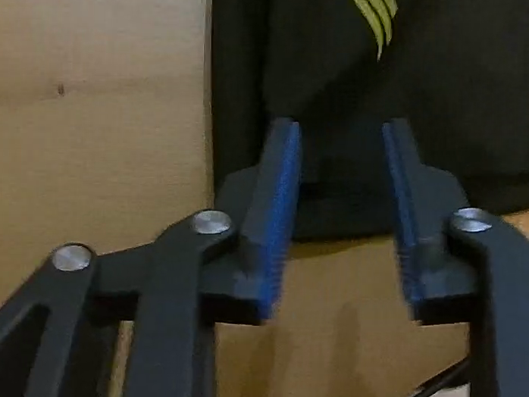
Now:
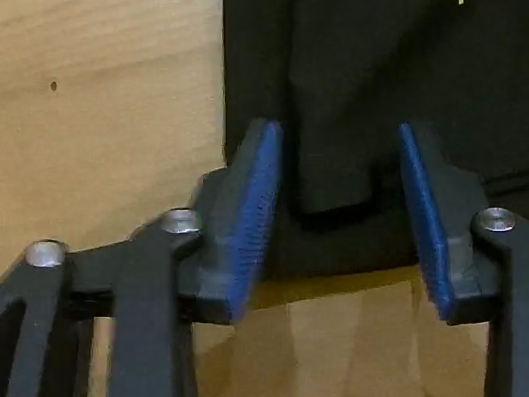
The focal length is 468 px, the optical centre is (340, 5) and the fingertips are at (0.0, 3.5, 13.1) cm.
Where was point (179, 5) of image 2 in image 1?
[169, 40]
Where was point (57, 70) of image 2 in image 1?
[56, 78]
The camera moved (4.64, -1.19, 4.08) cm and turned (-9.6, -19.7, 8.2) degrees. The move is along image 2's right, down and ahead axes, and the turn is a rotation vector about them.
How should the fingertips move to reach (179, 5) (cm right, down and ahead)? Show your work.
In image 1: (169, 40)
Lens distortion: small
Without the rotation = (169, 40) rotated by (9.6, 19.7, -8.2) degrees = (338, -27)
Parallax in x = 338 - 179 = 159 px
Pixels from centre = 338 - 340 = -2 px
Depth = (focal length * move right - pixels from centre * move ahead) / parallax = (468 * 4.64 - (-2) * 4.08) / 159 = (2171.52 - (-8.16)) / 159 = 2179.68 / 159 = 13.7 cm
Right of the camera ≈ -4.9 cm
Down from the camera ≈ 0.0 cm
From the fingertips = (right, down, depth) - fingertips = (-4.9, 0.0, 13.7) - (0.0, 3.5, 13.1) = (-4.9, -3.5, 0.6) cm
Would closing now pinch that exact spot? no
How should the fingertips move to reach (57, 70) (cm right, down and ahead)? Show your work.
In image 1: (56, 78)
Lens distortion: significant, but it mostly cancels in the depth
Without the rotation = (56, 78) rotated by (9.6, 19.7, -8.2) degrees = (253, 18)
Parallax in x = 253 - 57 = 196 px
Pixels from centre = 253 - 340 = -87 px
Depth = (focal length * move right - pixels from centre * move ahead) / parallax = (468 * 4.64 - (-87) * 4.08) / 196 = (2171.52 - (-354.96)) / 196 = 2526.48 / 196 = 12.9 cm
Right of the camera ≈ -9.1 cm
Down from the camera ≈ 2.1 cm
From the fingertips = (right, down, depth) - fingertips = (-9.1, 2.1, 12.9) - (0.0, 3.5, 13.1) = (-9.1, -1.4, -0.2) cm
Would closing now pinch that exact spot? no
